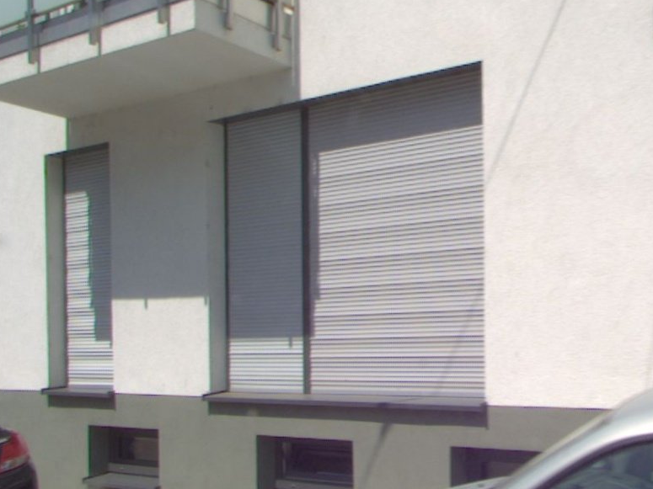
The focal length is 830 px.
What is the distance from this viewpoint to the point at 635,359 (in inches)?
198

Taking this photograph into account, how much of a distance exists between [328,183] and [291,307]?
1087 millimetres

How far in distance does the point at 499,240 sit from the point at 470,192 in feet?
1.79

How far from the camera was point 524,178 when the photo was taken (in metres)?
5.69

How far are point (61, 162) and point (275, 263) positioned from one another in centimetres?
328

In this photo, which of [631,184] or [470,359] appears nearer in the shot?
[631,184]

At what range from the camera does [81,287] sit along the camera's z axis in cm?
944

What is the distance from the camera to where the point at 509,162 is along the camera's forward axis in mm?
5811

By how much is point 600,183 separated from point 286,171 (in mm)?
3059

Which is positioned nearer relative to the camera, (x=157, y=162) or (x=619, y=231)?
(x=619, y=231)

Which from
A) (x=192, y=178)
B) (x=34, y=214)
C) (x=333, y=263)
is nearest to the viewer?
(x=333, y=263)

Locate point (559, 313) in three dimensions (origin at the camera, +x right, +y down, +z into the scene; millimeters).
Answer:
(1571, 428, 5444)

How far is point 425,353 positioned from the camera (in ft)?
20.9

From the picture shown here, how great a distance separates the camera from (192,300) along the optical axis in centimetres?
797

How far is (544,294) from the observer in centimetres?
553

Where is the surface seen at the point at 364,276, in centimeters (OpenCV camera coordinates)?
(32, 25, 684)

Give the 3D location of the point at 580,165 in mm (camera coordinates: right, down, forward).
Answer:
(1672, -525, 5398)

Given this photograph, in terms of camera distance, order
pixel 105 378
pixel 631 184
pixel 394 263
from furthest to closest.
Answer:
pixel 105 378 > pixel 394 263 > pixel 631 184

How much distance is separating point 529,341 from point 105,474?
505 cm

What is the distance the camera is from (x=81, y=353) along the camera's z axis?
935 cm

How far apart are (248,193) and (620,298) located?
3760 millimetres

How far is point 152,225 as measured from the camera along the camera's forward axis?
8398 mm

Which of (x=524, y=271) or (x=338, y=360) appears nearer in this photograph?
(x=524, y=271)
